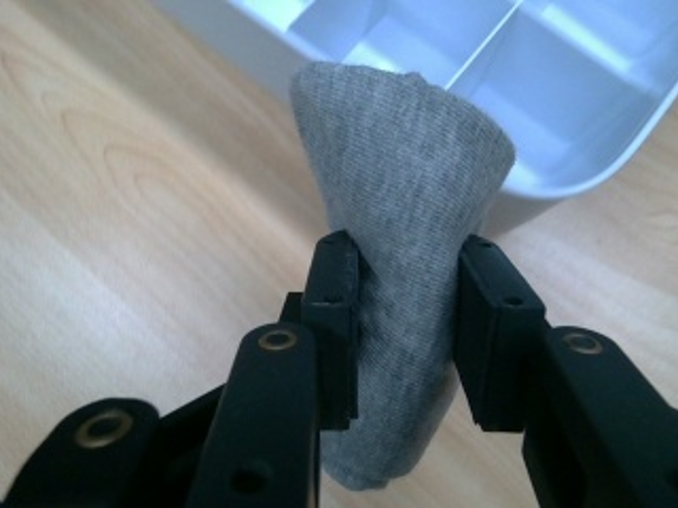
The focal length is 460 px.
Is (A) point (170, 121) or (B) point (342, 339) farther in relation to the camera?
(A) point (170, 121)

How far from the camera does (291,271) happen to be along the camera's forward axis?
8.39 inches

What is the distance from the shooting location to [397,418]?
9.2 cm

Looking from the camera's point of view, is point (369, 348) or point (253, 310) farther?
point (253, 310)

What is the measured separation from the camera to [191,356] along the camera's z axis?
0.683ft

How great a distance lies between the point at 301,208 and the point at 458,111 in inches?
5.52

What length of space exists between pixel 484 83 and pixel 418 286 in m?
0.17

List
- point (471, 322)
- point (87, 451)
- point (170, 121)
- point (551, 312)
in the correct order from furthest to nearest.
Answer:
point (170, 121) > point (551, 312) > point (471, 322) > point (87, 451)

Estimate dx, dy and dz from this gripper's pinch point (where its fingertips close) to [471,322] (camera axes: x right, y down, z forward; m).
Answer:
(0.009, 0.006, -0.028)

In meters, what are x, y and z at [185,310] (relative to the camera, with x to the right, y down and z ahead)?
(-0.069, 0.025, 0.212)

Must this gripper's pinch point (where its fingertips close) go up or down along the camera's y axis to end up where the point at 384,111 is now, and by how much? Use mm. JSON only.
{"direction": "up", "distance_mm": 33}

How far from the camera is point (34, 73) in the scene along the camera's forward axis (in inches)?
9.37

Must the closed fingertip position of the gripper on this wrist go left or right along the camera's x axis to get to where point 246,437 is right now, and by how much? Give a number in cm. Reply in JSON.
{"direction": "left", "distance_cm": 2.6}

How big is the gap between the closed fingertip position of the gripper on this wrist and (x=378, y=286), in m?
0.02

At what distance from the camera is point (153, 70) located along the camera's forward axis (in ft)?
0.77

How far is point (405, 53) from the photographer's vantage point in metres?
0.23

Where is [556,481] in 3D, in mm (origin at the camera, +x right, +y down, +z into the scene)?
(31, 33, 64)

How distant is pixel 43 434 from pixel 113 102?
0.16 metres

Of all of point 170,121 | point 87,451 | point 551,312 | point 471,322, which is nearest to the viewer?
point 87,451

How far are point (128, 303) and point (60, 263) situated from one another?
38 mm

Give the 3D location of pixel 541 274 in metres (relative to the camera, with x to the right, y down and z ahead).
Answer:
(0.094, 0.009, 0.207)

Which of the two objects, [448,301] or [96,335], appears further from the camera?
[96,335]

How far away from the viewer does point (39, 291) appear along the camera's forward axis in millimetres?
217

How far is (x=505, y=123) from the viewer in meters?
0.22

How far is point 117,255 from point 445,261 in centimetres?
17.8

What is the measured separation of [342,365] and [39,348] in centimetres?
19.2

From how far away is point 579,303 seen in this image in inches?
8.03
